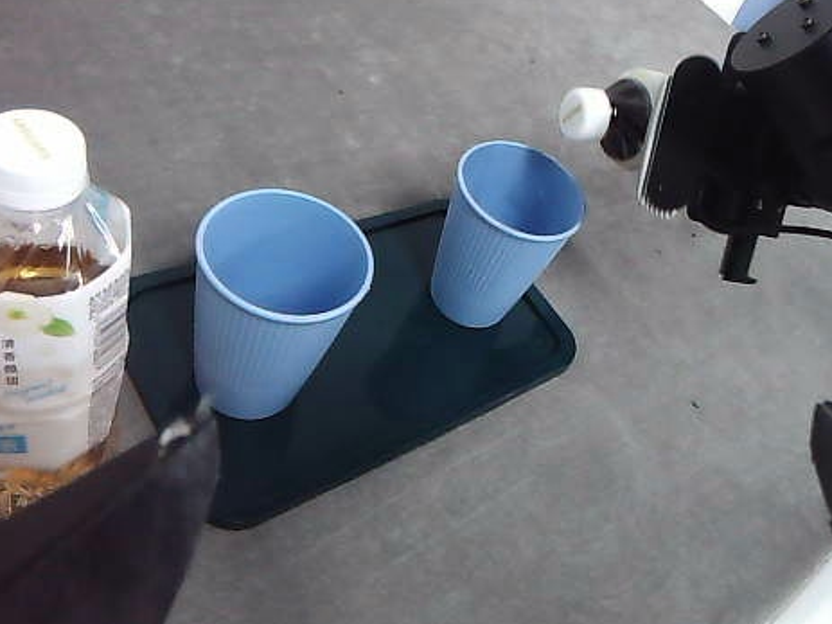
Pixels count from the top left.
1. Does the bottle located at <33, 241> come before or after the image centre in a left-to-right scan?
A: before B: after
A
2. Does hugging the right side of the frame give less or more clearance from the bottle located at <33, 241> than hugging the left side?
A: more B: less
A
